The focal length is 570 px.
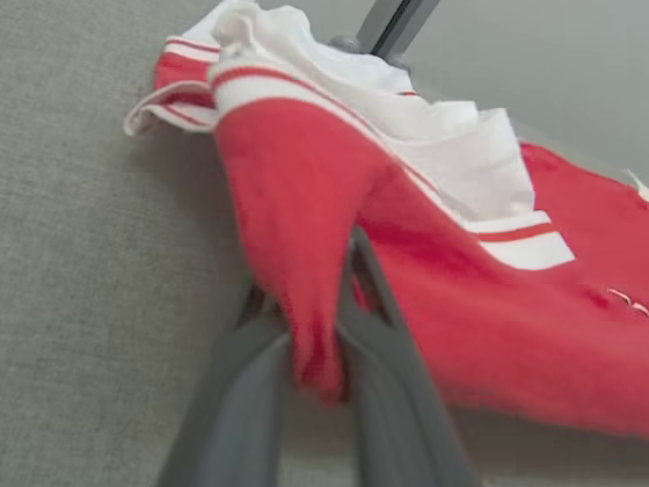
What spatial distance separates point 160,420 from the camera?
166 mm

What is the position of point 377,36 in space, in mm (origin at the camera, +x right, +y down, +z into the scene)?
(63, -249, 669)

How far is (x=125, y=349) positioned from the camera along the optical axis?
17.4 centimetres

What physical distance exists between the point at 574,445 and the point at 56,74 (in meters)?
0.257

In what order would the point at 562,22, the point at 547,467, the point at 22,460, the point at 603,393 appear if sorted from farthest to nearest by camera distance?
1. the point at 562,22
2. the point at 547,467
3. the point at 603,393
4. the point at 22,460

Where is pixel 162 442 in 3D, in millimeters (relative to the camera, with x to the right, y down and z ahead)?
(-45, 55, 163)

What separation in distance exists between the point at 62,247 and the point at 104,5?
0.522 ft

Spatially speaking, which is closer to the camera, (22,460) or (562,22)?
(22,460)

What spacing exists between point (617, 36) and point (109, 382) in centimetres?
72.8

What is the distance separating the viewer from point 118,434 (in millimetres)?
159

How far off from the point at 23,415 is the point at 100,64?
159mm

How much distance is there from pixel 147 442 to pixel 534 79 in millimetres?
705

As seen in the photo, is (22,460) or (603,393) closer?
(22,460)

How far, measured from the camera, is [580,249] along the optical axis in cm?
32.0

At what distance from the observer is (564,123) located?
783mm

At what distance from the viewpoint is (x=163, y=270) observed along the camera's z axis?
195mm

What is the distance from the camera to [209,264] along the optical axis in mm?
204

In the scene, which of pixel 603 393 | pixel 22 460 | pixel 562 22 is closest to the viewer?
pixel 22 460

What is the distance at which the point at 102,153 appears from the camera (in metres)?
0.216

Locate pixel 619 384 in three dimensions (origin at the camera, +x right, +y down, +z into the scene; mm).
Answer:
(98, 47, 190)

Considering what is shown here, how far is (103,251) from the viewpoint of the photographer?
19.0cm
